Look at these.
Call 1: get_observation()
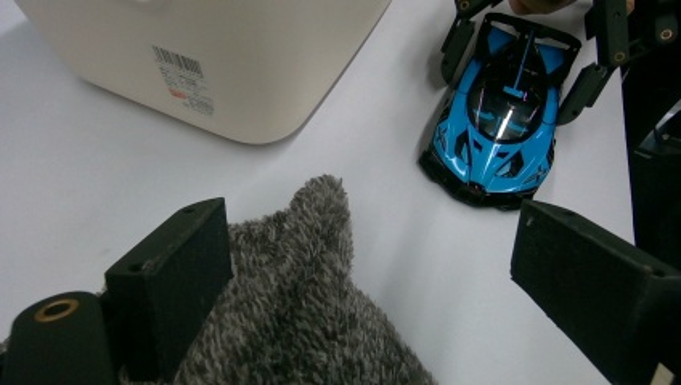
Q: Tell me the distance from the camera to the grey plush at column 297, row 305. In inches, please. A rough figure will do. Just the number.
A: 5
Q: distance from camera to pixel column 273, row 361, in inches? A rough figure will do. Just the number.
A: 4
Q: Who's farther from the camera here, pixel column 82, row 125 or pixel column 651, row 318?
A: pixel column 82, row 125
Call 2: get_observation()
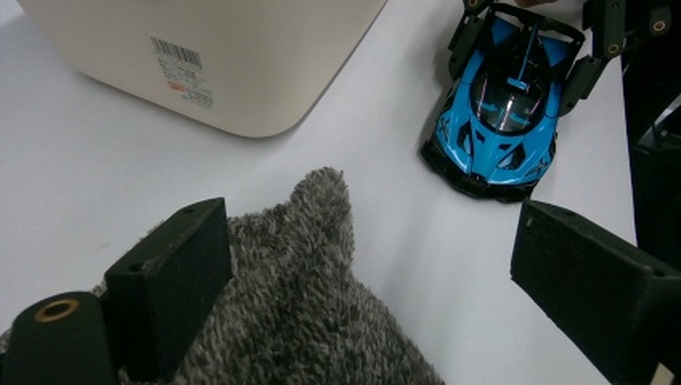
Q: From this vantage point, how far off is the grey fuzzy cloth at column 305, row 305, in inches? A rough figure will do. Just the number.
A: 5
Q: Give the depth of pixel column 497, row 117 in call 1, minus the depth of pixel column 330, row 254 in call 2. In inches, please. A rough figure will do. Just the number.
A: 3
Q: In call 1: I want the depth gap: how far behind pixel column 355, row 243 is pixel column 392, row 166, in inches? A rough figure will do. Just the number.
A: 1
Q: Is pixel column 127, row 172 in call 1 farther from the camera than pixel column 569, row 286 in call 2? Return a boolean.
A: True
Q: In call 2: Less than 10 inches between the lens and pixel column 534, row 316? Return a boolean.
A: True
